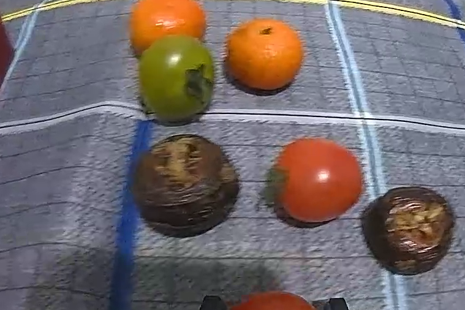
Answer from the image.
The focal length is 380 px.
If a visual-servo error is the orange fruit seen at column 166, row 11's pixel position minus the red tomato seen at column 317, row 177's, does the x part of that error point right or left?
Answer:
left
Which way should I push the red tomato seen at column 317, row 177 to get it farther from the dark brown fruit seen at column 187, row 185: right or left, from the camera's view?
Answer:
right
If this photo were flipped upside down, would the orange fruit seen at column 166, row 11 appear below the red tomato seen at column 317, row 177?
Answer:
yes
